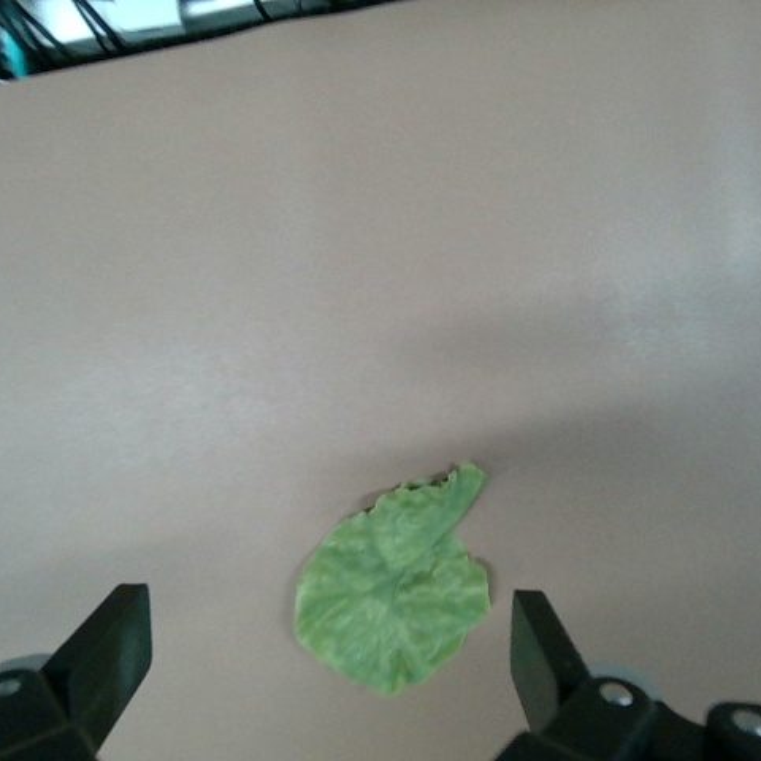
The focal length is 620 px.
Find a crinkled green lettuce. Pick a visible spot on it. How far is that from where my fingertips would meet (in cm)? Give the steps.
Where the fingertips would meet: pixel (332, 619), depth ≈ 16.4 cm
Crinkled green lettuce: pixel (392, 593), depth ≈ 36.7 cm
Ahead = object depth − fingertip depth = 36.7 − 16.4 = 20.3 cm
Right of the fingertips ≈ 2.3 cm
Down from the fingertips ≈ 6.1 cm
Straight-line distance = √(ahead² + right² + down²) = √(20.3² + 2.3² + 6.1²) = 21.3 cm
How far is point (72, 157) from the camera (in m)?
0.369
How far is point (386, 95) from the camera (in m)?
0.367
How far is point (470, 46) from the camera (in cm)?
36.6
